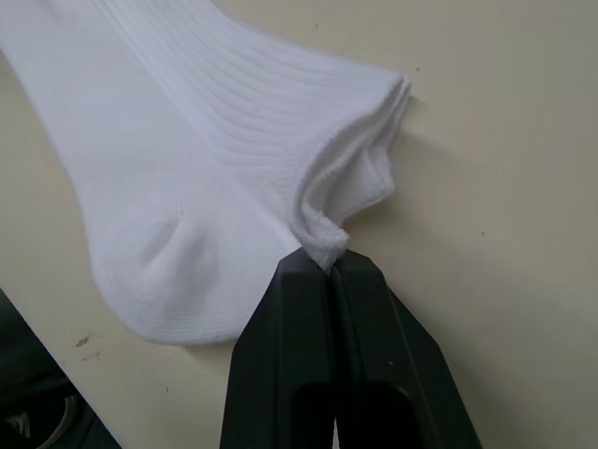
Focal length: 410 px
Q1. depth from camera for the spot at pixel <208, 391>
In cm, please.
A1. 11.5 cm.

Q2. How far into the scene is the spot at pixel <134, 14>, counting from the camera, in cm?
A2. 16.6 cm.

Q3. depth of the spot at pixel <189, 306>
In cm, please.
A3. 11.0 cm.

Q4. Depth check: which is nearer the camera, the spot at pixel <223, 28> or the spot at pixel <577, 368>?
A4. The spot at pixel <577, 368>.

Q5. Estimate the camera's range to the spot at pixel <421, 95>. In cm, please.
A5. 13.8 cm.

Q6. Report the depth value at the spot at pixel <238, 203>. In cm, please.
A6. 11.7 cm.

